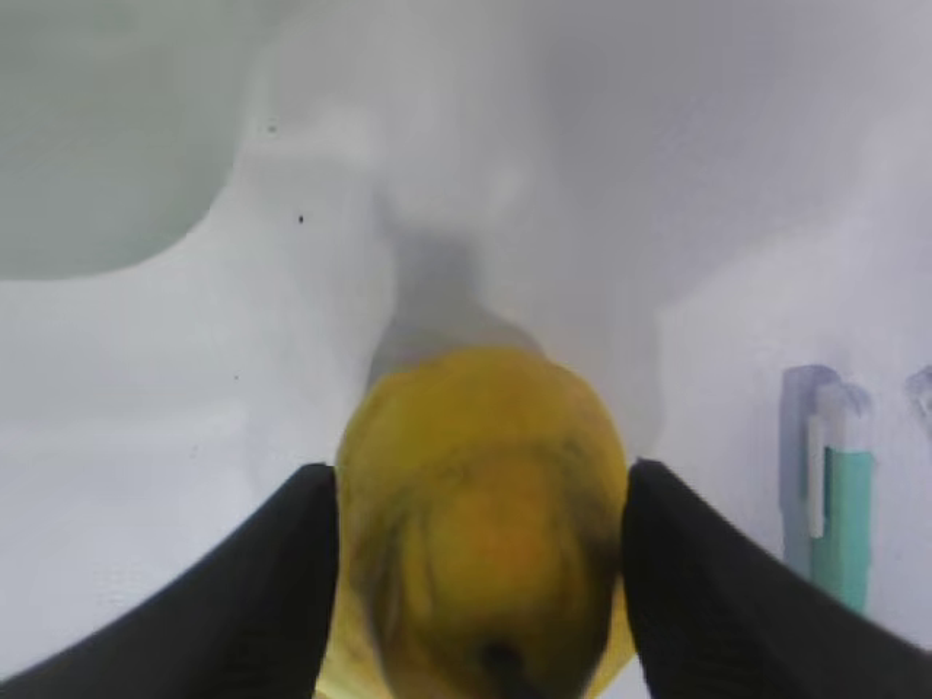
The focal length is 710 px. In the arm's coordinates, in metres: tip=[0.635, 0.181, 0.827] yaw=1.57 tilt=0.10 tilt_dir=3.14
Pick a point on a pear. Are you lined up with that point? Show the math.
Pear: at (481, 526)
Where the gripper would land: (480, 515)
Gap right in the picture ~ 0.000 m
Gap up in the picture ~ 0.008 m
Picture right, in the arm's axes = (cos(yaw), sin(yaw)) = (cos(1.57), sin(1.57)) = (0.001, 1.000)
Picture up, in the arm's axes = (-sin(yaw), cos(yaw)) = (-1.000, 0.001)
Move = gap right * picture right + gap up * picture up = 0.000 * (0.001, 1.000) + 0.008 * (-1.000, 0.001) = (-0.008, 0.000) m
Goal = tip + move = (0.635, 0.181) + (-0.008, 0.000) = (0.627, 0.181) m
Length of the move = sqrt((-0.008)**2 + 0.000**2) = 0.008 m
Lined up (within 0.02 m)? 0.008 < 0.02, so yes
